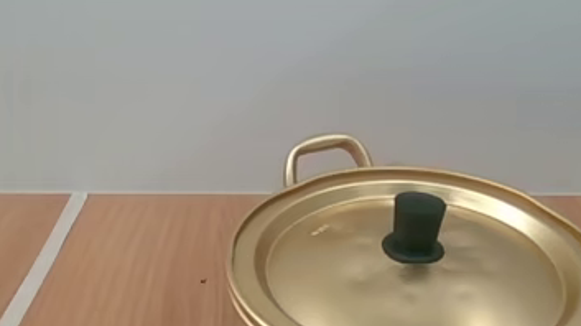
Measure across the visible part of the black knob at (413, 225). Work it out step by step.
True size ≈ 3.1 cm
Endpoints: (411, 264), (416, 192)
Size in the image = √((416 - 411)² + (264 - 192)²) = 72 px
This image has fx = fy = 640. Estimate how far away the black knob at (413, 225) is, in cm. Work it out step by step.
Distance from the camera = focal length × true size / size in the image = 640 × 3.1 / 72 = 27.6 cm
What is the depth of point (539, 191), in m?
0.51
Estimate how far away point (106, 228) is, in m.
0.45
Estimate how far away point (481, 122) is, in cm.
47.5
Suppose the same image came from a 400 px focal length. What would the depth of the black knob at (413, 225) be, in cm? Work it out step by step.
Distance from the camera = focal length × true size / size in the image = 400 × 3.1 / 72 = 17.2 cm
